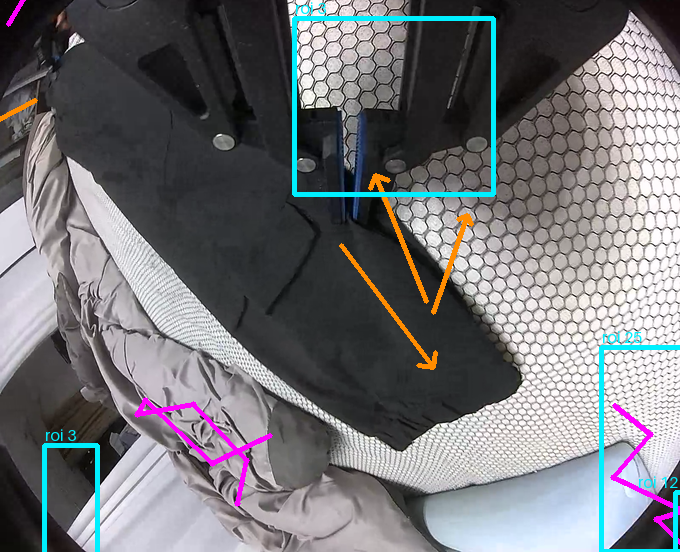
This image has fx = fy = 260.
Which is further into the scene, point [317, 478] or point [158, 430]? Point [158, 430].
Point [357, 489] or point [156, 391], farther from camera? Point [156, 391].
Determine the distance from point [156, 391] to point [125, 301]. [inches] Approx. 10.3 inches.
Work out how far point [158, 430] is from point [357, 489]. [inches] Approx. 23.0 inches.
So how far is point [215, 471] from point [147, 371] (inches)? Approx. 12.5 inches.
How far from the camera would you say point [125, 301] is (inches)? Approx. 20.9 inches.
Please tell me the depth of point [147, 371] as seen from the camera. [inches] Approx. 19.4 inches.
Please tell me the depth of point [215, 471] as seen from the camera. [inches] Approx. 19.2 inches.
